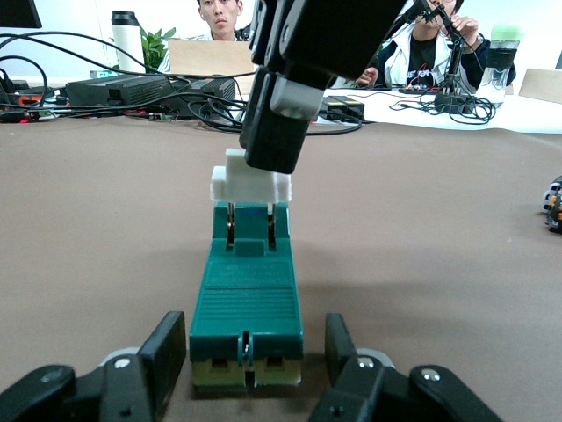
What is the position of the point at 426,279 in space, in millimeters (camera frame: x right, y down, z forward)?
(89, 40, 210)

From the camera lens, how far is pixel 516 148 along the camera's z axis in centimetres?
51.4

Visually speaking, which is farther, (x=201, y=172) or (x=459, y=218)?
(x=201, y=172)

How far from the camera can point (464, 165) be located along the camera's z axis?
42.7 cm

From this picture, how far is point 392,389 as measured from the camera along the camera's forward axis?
0.346 ft

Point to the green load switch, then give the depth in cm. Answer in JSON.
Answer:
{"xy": [247, 299], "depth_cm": 14.6}

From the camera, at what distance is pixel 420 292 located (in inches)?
7.82

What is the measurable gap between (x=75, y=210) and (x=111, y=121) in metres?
0.366

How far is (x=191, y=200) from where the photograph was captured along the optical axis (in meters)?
0.307

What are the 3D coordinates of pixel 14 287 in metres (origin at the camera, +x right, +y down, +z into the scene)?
(-0.153, 0.041, 0.192)

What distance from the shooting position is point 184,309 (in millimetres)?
181

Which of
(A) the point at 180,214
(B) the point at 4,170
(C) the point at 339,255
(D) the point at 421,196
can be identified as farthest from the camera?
(B) the point at 4,170

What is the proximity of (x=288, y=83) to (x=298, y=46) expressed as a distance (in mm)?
16

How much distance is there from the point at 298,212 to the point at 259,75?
0.139 meters

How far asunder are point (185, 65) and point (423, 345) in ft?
3.577

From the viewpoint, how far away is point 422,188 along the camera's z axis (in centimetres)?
34.9

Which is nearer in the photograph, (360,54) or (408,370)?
(360,54)

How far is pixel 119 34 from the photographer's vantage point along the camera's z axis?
2.750 ft
